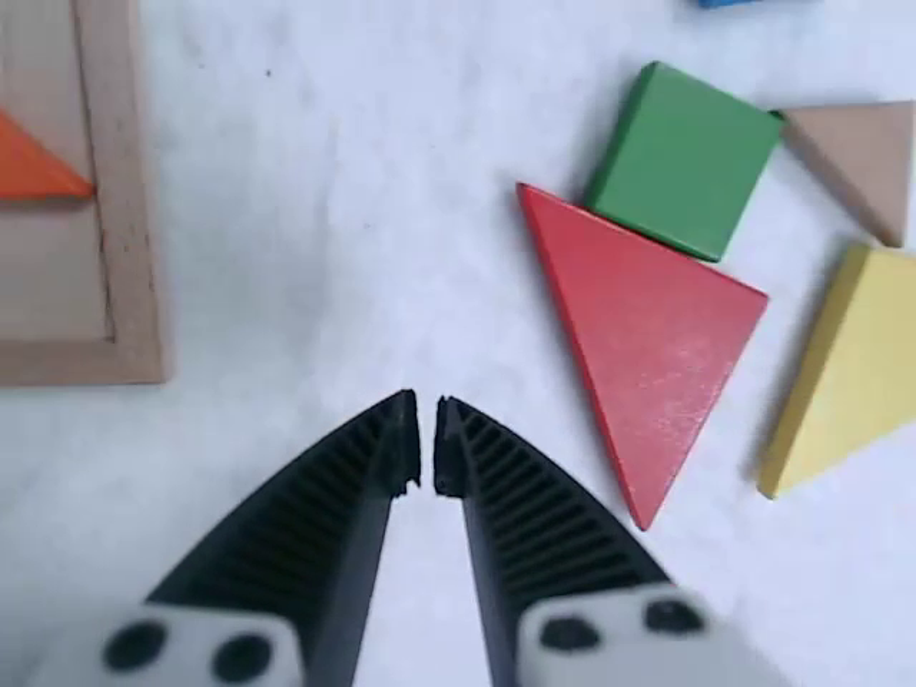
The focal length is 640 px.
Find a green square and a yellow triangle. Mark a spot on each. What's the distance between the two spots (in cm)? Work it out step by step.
Green square: at (684, 156), depth ≈ 15.1 cm
Yellow triangle: at (852, 371), depth ≈ 16.6 cm
Gap in the image plane ≈ 7.0 cm
Depth gap = 16.6 - 15.1 = 1.5 cm
Total distance = sqrt(gap in the image plane^2 + depth gap^2) = sqrt(7.0^2 + 1.5^2) = 7.2 cm
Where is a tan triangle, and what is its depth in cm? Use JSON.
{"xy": [860, 165], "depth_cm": 15.6}
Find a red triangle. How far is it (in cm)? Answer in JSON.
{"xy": [646, 335], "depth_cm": 15.8}
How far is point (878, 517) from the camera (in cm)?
18.2
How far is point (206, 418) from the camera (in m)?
0.163
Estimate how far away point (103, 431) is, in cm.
16.1
